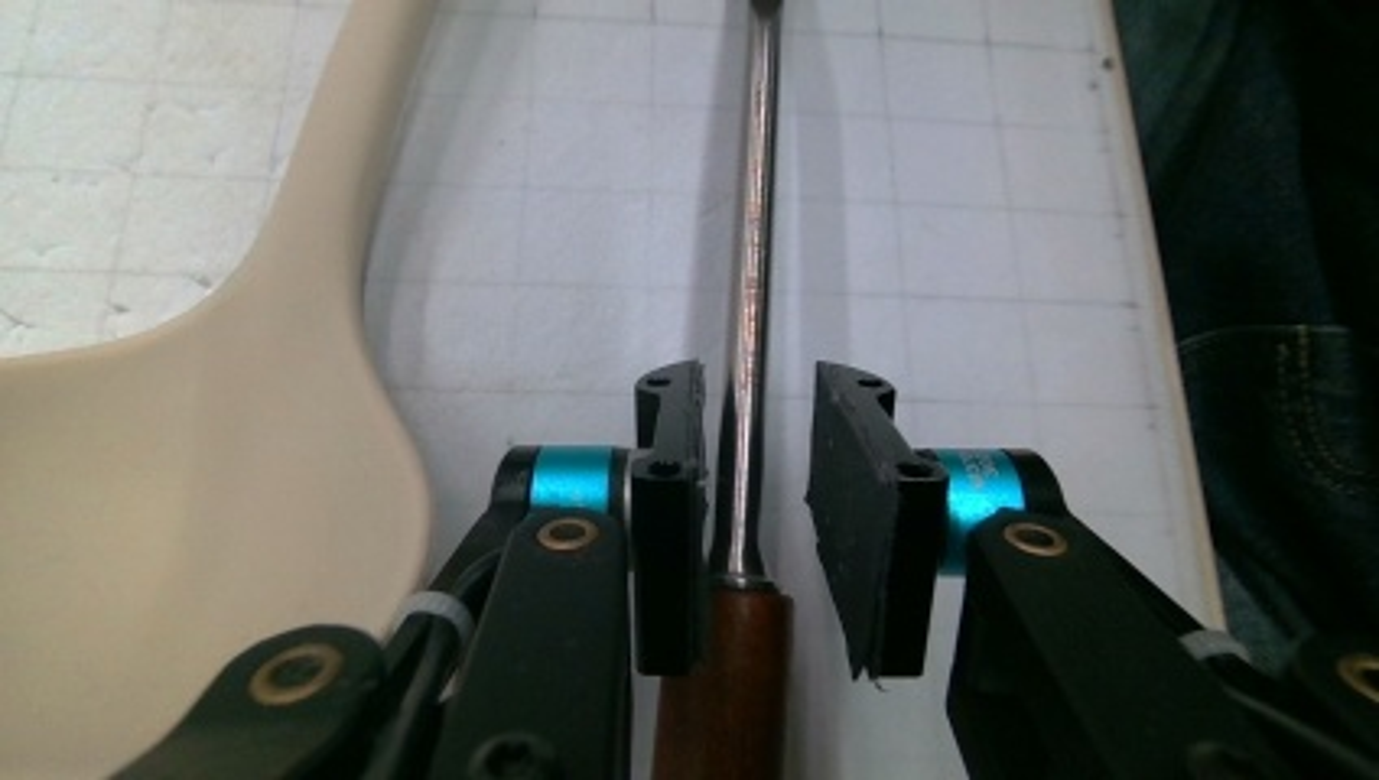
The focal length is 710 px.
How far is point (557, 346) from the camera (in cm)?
12.6
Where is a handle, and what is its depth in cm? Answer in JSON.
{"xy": [720, 719], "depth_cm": 7.9}
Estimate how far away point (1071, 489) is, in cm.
12.7
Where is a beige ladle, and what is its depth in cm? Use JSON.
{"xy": [216, 495], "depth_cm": 11.6}
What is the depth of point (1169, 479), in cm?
12.9
